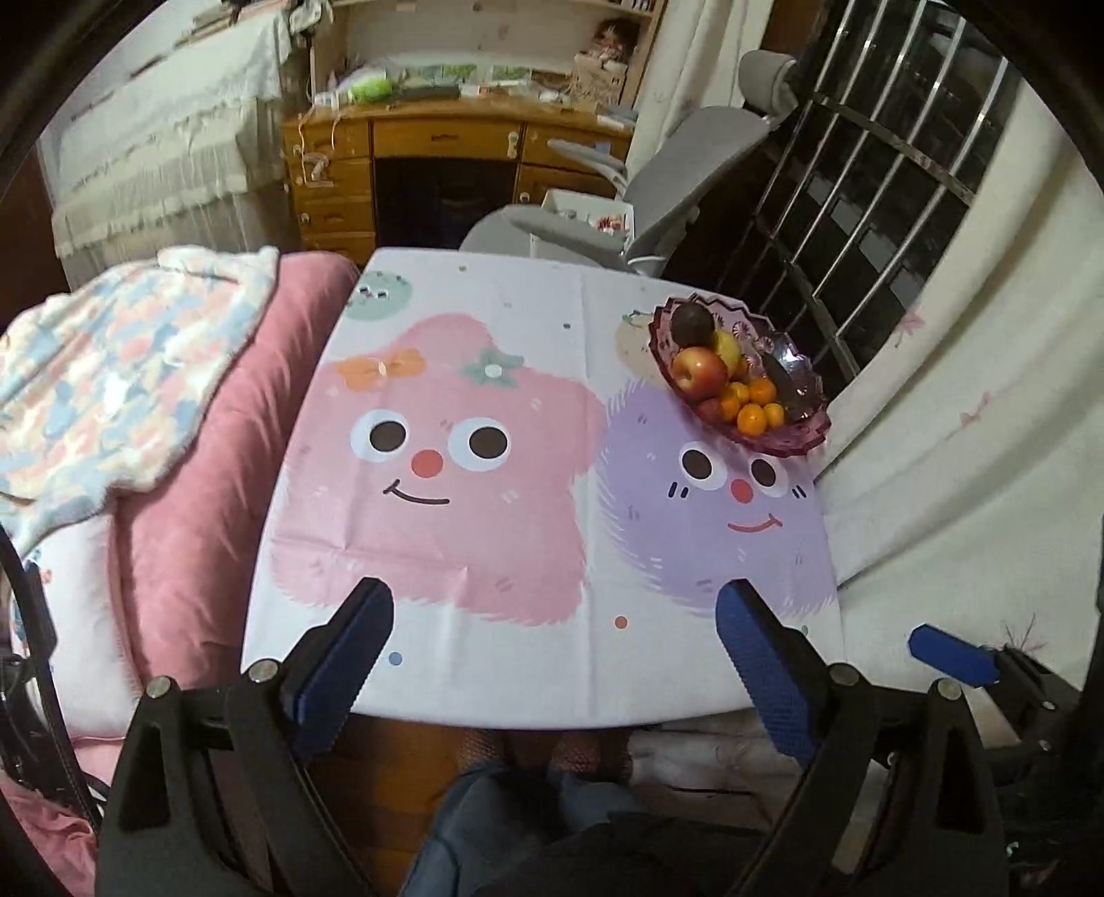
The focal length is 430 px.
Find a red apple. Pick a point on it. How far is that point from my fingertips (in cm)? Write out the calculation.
Where the fingertips would meet: at (549, 579), depth ≈ 13.1 cm
Red apple: at (699, 372), depth ≈ 47.0 cm
Forward = object depth - fingertip depth = 47.0 - 13.1 = 33.9 cm
Right of the fingertips ≈ 17.5 cm
Down from the fingertips ≈ -14.7 cm
Distance = √(forward² + right² + down²) = √(33.9² + 17.5² + (-14.7)²) = 40.9 cm
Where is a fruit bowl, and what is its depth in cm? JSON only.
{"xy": [772, 356], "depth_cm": 56.4}
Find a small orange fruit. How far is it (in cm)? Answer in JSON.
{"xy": [749, 421], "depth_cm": 48.0}
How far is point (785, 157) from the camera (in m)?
0.679
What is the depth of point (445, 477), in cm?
43.0
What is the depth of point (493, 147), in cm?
104.9
